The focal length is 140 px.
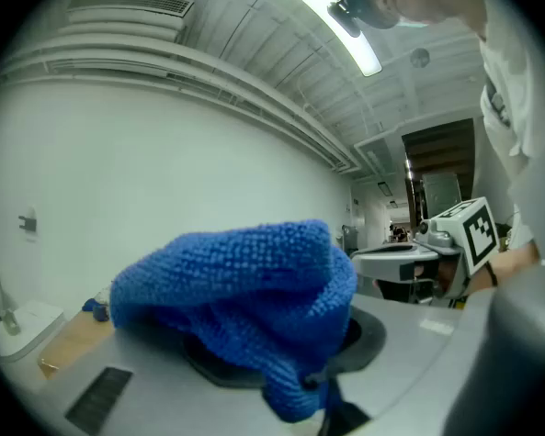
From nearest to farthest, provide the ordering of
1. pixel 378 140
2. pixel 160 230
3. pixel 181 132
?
pixel 160 230 → pixel 181 132 → pixel 378 140

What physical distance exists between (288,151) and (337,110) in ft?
3.159

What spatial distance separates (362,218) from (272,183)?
9.871 feet

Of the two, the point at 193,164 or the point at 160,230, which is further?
the point at 193,164

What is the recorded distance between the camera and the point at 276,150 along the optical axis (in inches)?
69.36

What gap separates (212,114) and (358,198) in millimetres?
3680

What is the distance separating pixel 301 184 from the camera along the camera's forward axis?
1991 millimetres

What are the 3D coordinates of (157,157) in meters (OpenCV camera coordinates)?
(-1.001, -0.525, 0.958)

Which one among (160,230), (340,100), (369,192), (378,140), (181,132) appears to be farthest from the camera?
(369,192)

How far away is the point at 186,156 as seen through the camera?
1109 millimetres

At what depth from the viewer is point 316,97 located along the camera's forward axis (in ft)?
4.746

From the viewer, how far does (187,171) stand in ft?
3.649

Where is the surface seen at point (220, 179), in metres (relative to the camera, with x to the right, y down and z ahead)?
(-0.514, -0.378, 1.292)

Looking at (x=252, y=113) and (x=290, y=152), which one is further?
(x=290, y=152)

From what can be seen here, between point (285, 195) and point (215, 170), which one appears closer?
point (215, 170)

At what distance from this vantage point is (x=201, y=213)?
1.170m

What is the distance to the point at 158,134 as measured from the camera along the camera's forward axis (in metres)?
0.954

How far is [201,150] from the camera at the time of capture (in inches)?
47.09

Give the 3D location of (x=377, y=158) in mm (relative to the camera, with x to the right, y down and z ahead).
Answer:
(1966, -1135, 2107)

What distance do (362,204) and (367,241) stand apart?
1.101m

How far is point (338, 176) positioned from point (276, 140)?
1683 millimetres

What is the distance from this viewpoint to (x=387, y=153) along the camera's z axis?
215.4cm

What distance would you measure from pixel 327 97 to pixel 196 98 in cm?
162.0
